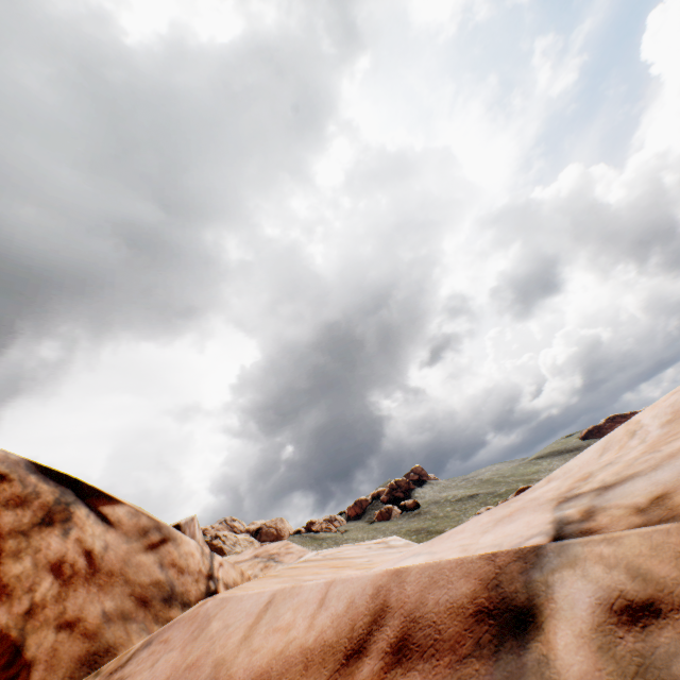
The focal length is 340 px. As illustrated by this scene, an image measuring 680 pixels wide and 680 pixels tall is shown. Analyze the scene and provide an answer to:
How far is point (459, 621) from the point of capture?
2.05m

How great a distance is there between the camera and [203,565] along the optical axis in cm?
755

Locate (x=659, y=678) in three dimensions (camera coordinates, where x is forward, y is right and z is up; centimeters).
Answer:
(133, 125, -132)

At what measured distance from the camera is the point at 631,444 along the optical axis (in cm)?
405

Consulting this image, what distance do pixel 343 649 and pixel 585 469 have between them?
3.59 meters

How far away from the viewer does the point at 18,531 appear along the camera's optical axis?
516 centimetres

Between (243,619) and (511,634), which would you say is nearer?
(511,634)

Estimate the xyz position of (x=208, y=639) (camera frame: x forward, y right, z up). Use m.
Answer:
(3.51, -1.36, -3.09)

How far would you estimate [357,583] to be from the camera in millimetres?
2945

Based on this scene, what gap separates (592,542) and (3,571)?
275 inches

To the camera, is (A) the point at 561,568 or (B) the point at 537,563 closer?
(A) the point at 561,568

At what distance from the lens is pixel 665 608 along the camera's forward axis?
60.1 inches

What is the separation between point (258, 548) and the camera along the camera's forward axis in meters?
25.2

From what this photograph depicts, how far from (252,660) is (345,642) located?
1.00 metres

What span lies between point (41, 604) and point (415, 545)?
288 inches

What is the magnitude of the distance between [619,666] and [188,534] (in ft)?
42.9

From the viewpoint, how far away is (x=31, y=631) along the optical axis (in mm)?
4461

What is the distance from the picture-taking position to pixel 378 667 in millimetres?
2074

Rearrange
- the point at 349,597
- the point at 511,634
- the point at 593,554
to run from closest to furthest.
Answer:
the point at 511,634
the point at 593,554
the point at 349,597

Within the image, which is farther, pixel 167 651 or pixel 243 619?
pixel 167 651

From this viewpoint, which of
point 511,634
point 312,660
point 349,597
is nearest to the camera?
point 511,634

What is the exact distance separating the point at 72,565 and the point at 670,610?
726 centimetres

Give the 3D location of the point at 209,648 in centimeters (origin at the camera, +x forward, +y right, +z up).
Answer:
(334, -128, -303)
